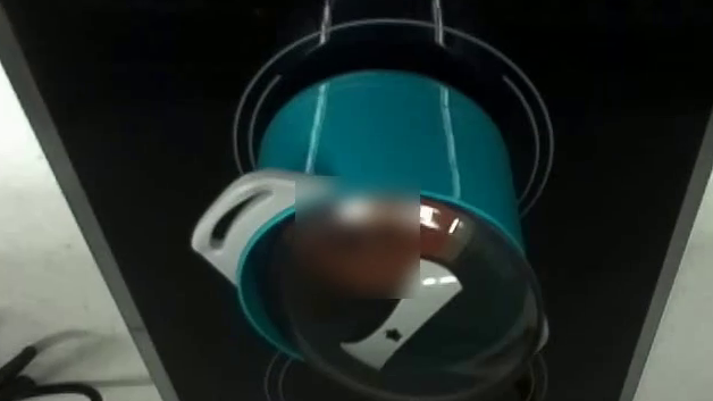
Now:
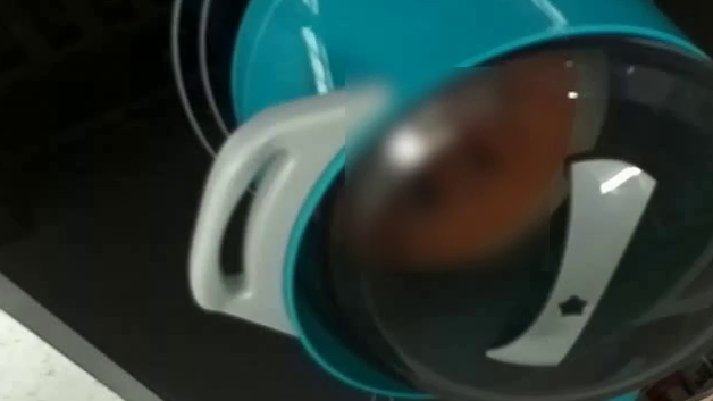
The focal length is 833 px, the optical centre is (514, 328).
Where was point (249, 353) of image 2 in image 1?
[202, 290]
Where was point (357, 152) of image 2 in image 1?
[306, 208]
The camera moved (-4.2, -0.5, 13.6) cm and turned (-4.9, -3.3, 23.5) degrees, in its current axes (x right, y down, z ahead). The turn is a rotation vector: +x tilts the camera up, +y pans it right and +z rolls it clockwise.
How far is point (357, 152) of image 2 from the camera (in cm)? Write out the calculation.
Same point in image 1: (306, 208)
Lens distortion: small
With the camera's turn undone = (306, 208) rotated by (4.9, 3.3, -23.5) degrees = (308, 222)
Parallax in y = 222 - 152 = 70 px
Pixels from centre = 222 - 328 = -106 px
Depth = (focal length * move down - pixels from centre * move ahead) / parallax = (833 * (-0.5) - (-106) * 13.6) / 70 = (-416.5 - (-1441.6)) / 70 = 1025.1 / 70 = 14.6 cm
